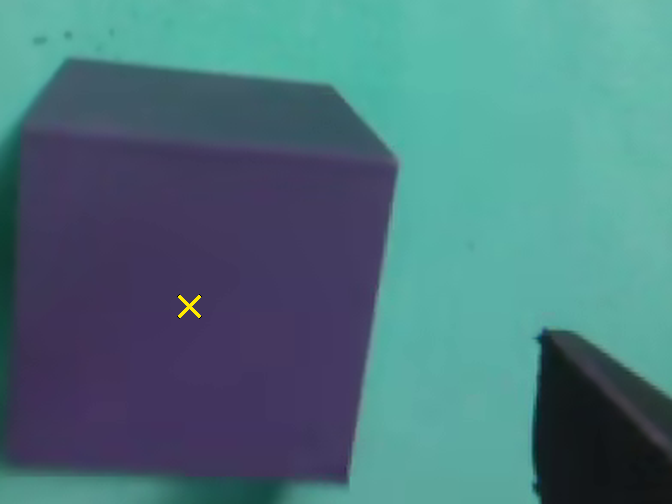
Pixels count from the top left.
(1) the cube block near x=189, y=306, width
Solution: Probably around 5.4 centimeters.
